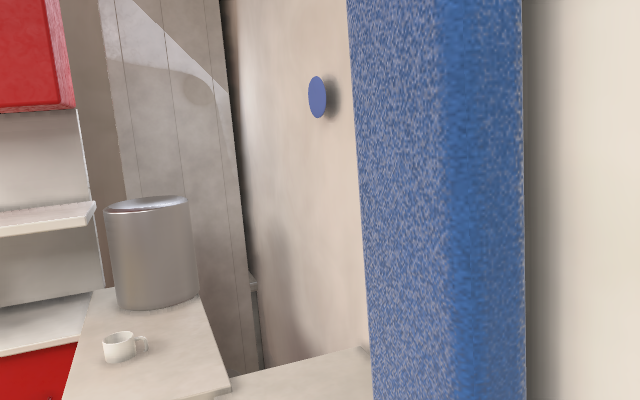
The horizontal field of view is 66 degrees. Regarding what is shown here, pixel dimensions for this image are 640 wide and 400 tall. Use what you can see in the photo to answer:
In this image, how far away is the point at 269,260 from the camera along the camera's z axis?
2556 millimetres

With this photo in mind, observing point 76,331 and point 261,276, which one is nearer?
point 76,331

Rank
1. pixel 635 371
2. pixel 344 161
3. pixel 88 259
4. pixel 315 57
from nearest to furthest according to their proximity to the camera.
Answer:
pixel 635 371, pixel 344 161, pixel 315 57, pixel 88 259

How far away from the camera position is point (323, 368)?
1373 mm

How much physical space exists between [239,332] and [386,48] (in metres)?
2.459

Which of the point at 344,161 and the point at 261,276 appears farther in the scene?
the point at 261,276

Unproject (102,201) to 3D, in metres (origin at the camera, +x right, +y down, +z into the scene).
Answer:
(-1.517, 0.010, 3.467)

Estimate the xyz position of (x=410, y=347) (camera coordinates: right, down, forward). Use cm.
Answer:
(15.1, 24.6, 83.0)

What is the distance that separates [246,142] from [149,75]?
60.3cm

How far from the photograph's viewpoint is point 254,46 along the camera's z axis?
2249mm

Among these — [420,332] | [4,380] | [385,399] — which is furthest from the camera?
[4,380]

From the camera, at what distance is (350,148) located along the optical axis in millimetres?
1366

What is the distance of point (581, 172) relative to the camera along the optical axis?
25.67 inches

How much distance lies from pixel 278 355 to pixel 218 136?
123.3cm

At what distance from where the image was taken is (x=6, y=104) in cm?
168.6

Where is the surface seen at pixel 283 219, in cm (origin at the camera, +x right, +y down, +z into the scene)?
(-15.9, 8.5, 217.0)

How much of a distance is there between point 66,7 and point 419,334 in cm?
337.8

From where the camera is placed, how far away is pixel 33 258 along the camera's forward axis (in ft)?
7.005

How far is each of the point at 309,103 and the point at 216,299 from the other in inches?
67.00

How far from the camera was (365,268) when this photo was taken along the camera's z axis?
0.970m

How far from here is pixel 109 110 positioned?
340.6 centimetres

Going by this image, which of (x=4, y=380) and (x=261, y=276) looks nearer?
(x=4, y=380)

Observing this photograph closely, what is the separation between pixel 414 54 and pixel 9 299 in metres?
2.136
